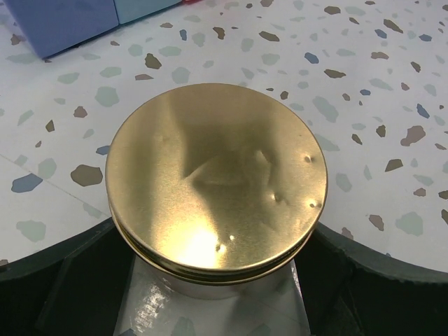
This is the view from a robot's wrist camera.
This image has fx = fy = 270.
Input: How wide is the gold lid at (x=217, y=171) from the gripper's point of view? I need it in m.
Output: 0.076
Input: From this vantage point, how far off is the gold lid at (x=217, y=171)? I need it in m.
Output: 0.096
